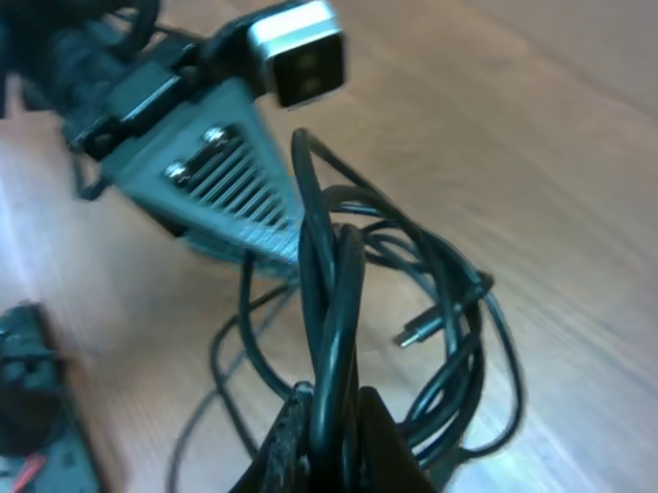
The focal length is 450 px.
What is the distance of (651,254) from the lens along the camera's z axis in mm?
460

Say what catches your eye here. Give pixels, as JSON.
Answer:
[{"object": "cables", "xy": [342, 275]}]

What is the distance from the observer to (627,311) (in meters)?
0.437

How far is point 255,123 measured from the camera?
0.189m

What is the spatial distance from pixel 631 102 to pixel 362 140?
0.351 m

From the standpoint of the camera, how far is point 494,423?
16.22 inches

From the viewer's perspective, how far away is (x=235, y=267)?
21.21 inches

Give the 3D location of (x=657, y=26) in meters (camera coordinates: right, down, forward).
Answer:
(0.368, -0.247, 0.475)

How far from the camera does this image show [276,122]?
2.085 ft

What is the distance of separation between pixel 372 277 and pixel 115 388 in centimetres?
30.5

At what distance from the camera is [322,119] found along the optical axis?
2.048 ft

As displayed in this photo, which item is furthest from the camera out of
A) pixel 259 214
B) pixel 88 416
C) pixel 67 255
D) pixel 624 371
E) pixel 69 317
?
pixel 67 255

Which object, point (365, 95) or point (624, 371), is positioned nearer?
point (624, 371)

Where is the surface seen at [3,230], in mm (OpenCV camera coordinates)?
(-444, -22, 625)

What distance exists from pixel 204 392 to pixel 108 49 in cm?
36.0

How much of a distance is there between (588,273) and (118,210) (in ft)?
1.916

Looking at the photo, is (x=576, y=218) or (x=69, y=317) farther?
(x=69, y=317)

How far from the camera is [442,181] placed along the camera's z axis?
1.788 ft
